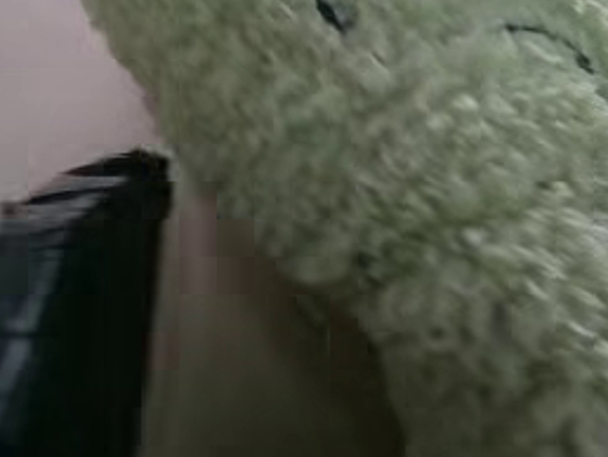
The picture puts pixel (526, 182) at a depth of 3 inches.
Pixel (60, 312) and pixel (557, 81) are 2 inches apart.
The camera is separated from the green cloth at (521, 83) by 3 inches.
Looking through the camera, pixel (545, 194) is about 3 inches away.
